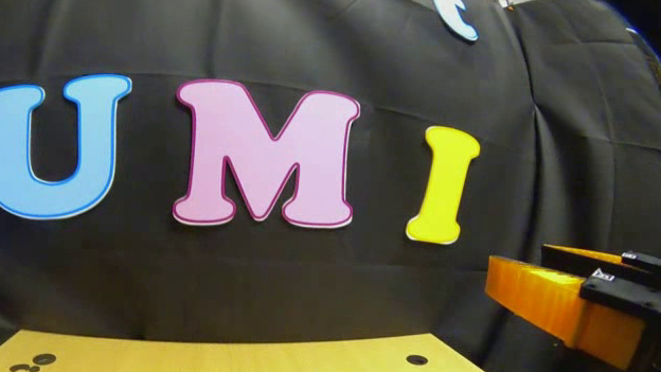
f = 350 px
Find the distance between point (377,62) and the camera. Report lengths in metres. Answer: around 0.73 m
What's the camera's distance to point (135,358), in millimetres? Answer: around 502 mm
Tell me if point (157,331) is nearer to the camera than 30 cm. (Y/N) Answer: N
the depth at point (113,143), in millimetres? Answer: around 516 mm
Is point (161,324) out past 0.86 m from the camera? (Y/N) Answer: N
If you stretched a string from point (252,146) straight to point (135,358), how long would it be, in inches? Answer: around 21 in
